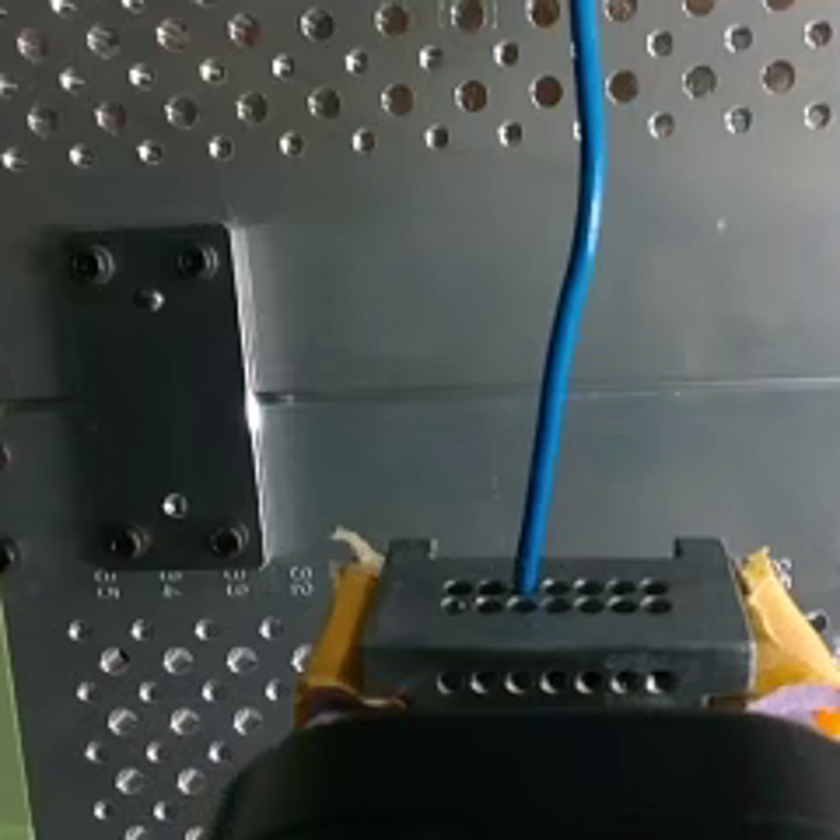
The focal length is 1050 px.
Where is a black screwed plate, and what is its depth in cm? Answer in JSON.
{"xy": [162, 397], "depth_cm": 30.2}
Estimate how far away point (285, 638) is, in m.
0.318
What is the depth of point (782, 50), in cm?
27.2
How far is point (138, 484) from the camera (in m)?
0.308
